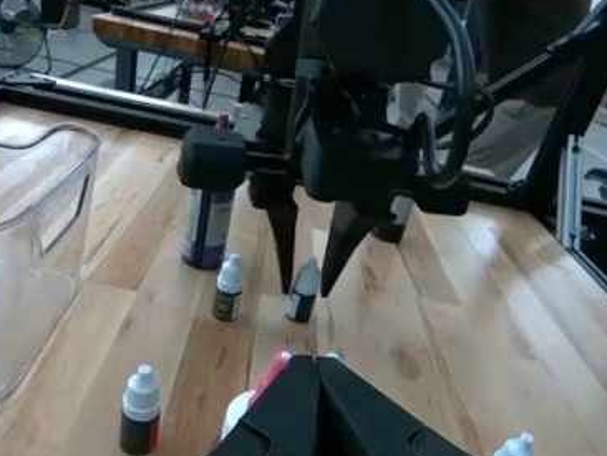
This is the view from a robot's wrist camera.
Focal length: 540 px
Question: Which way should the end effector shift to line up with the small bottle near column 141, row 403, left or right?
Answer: Left.

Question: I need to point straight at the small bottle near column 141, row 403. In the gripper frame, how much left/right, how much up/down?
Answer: 7.2 centimetres left, then 7.9 centimetres down.

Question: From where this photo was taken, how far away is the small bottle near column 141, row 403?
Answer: 25.0 centimetres.

